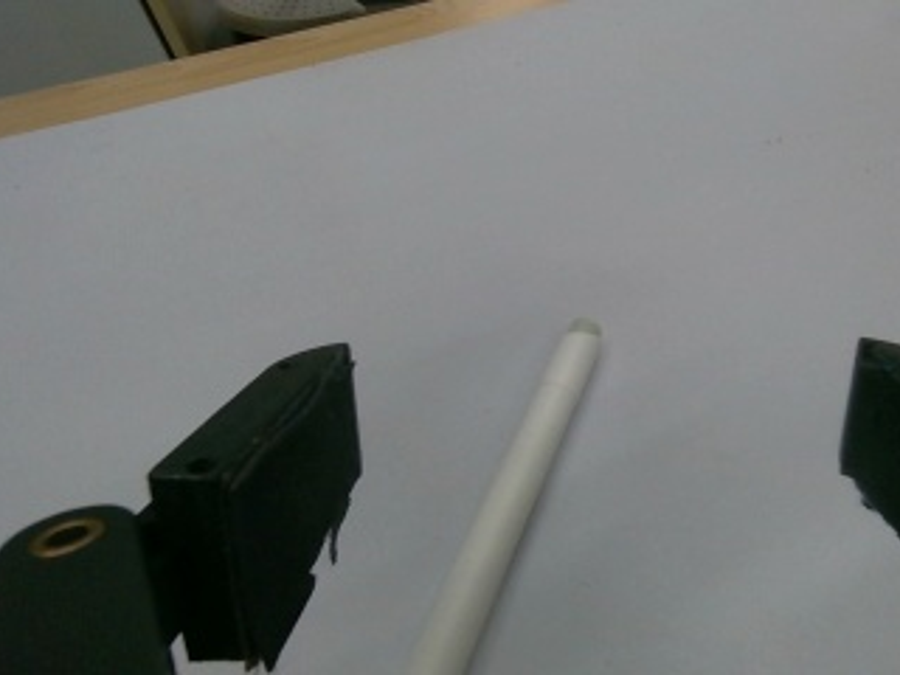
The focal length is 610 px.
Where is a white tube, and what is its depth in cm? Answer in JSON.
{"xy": [490, 541], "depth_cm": 16.1}
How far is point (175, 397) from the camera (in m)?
0.198
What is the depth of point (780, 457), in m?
0.177
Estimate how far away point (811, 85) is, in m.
0.302
